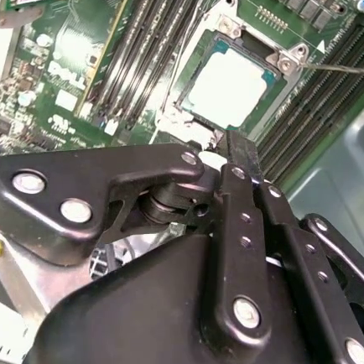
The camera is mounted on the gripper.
Is the cpu near (227, 89) at a shallower depth than the surface at (1, 129)? (Y/N)
Y

Estimate the camera's range to the surface at (227, 270). In cm, please. Reply in plain English.
Maybe 6.9 cm.

Compare the depth of the surface at (160, 317) and the surface at (128, 31); which is closer to the camera? Reply in plain English.
The surface at (160, 317) is closer.

I'm wondering how far the cpu near (227, 89) is from the surface at (227, 270). In cm, please. Reply in plain English.
That's roughly 17.2 cm.

How far into the scene is the surface at (300, 43), counting from the camera? In cm, please. Reply in plain English.
That's 20.7 cm.

For this photo, is the surface at (14, 69) or the surface at (214, 23) closer to the camera? Reply in plain English.
The surface at (214, 23).

